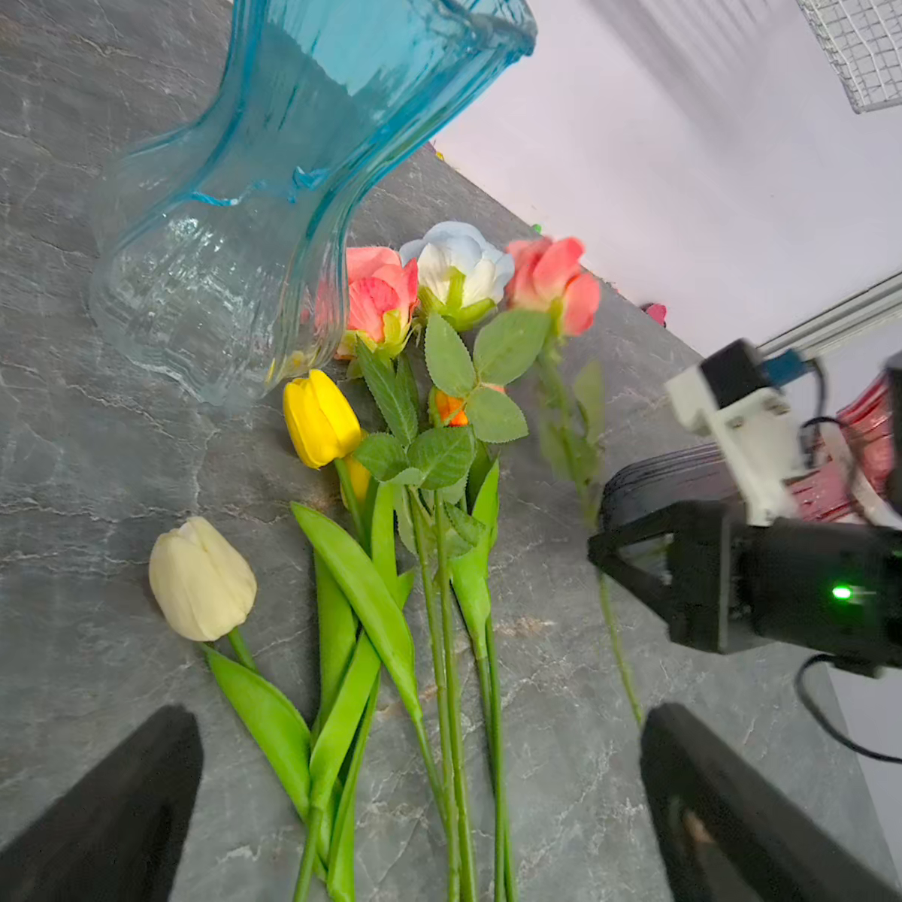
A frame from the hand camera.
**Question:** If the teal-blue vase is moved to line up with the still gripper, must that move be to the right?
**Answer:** yes

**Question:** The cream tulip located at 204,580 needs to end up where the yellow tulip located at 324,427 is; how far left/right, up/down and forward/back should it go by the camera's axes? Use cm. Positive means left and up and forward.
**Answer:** -3.6, 5.6, 5.4

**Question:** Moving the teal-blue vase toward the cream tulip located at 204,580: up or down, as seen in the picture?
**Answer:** down

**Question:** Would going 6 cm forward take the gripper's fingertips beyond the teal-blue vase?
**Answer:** no

